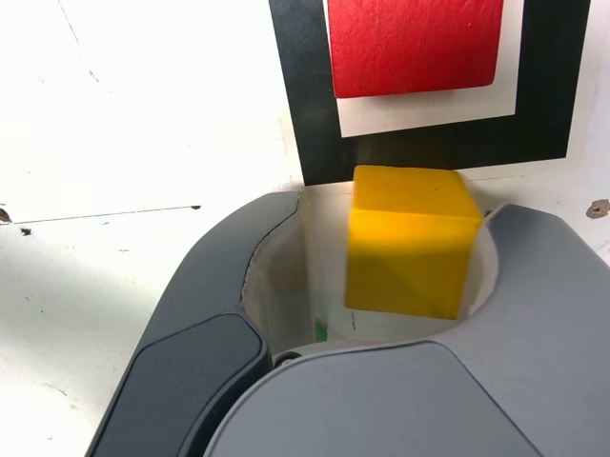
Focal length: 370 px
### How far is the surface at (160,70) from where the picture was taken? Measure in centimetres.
14.2 centimetres

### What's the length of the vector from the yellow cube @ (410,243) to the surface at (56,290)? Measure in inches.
8.2 inches

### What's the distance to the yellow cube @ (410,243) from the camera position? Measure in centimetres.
10.9 centimetres

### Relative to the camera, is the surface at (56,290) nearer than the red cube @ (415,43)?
no

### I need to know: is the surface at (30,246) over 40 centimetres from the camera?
no

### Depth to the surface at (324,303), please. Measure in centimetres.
18.5 centimetres

